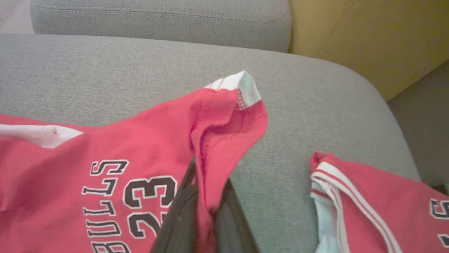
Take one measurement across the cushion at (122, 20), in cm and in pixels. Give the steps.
True size ≈ 52.9 cm
Endpoints: (32, 20), (290, 20)
Apparent size = 290 - 32 = 258 px
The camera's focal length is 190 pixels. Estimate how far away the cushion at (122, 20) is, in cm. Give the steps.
Distance = focal length * true size / apparent size = 190 * 52.9 / 258 = 39.0 cm
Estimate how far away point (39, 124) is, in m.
0.175
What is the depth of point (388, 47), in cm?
33.5
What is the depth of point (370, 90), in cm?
27.9
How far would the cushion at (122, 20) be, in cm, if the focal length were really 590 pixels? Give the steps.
Distance = focal length * true size / apparent size = 590 * 52.9 / 258 = 121.0 cm
